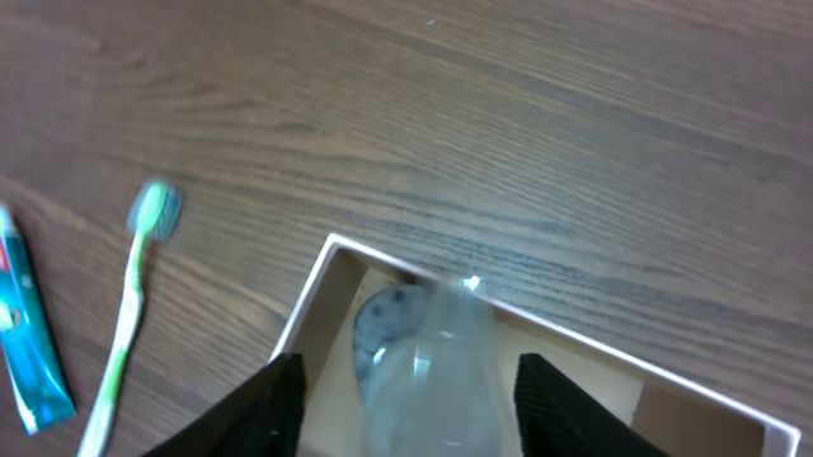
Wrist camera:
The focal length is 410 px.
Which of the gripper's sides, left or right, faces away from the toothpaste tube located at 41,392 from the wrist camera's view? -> right
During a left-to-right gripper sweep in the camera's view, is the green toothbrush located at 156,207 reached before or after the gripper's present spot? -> before
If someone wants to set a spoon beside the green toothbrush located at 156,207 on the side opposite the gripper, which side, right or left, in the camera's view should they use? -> left
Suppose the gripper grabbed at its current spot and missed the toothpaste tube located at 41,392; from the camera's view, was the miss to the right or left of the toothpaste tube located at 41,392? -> right
